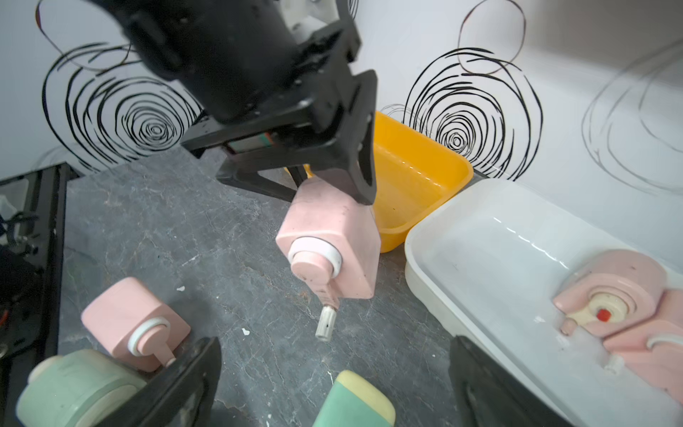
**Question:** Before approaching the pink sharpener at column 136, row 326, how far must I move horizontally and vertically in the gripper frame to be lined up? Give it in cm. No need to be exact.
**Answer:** Left 19 centimetres; down 10 centimetres

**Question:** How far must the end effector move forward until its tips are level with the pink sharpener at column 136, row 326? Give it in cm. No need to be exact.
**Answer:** Roughly 9 centimetres

